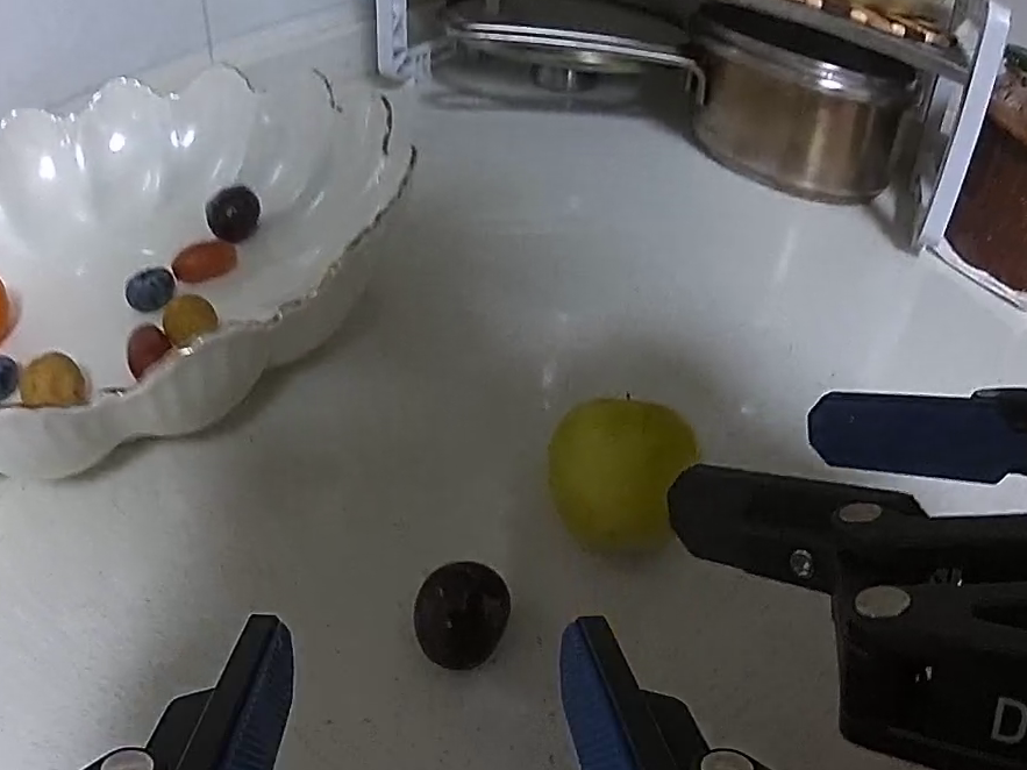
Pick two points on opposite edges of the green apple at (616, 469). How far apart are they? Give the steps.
Physical span ≈ 4.7 cm
Endpoints: (586, 551), (642, 400)
Span in the image = √((642 - 586)² + (551 - 400)²) = 161 px
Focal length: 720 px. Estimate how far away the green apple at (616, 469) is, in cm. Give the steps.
Depth = focal length · physical span / span in the image = 720 · 4.7 / 161 = 21.0 cm
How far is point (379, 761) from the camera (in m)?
0.179
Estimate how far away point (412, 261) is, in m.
0.335
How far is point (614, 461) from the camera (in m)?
0.196
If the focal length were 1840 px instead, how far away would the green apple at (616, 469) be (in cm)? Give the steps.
Depth = focal length · physical span / span in the image = 1840 · 4.7 / 161 = 53.7 cm
